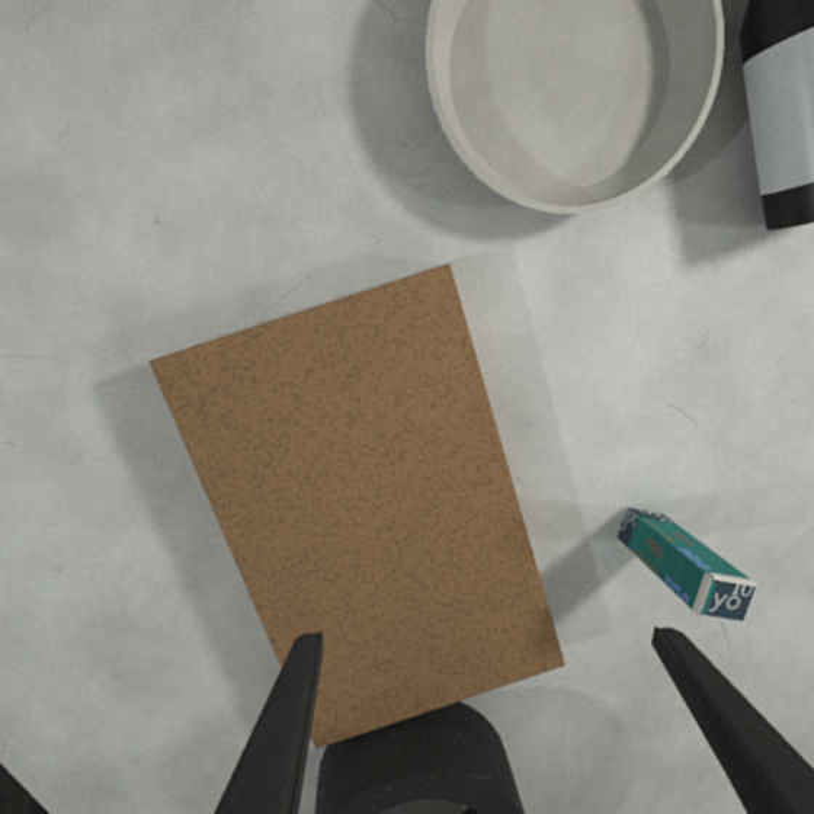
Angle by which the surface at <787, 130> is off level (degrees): 69
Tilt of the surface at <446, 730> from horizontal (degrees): 90
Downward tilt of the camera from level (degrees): 77
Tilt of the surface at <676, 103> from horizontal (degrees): 53
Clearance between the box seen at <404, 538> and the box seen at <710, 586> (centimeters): 5
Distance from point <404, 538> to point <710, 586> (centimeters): 12
